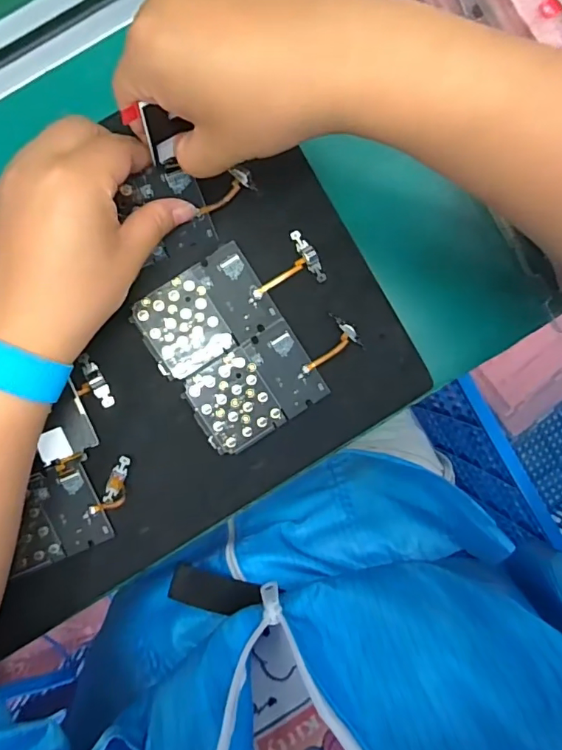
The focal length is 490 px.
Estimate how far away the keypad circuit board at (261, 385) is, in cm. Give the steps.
Endpoints: (198, 425), (351, 325)
True span ≈ 11.5 cm
Span in pixels = √((351 - 198)² + (425 - 325)²) = 183 px
Distance from the camera = focal length · true span / span in pixels = 490 · 11.5 / 183 = 30.8 cm
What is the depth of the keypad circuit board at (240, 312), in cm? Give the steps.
Endpoints: (149, 350), (312, 247)
True span ≈ 11.9 cm
Span in pixels = √((312 - 149)² + (350 - 247)²) = 193 px
Distance from the camera = focal length · true span / span in pixels = 490 · 11.9 / 193 = 30.2 cm
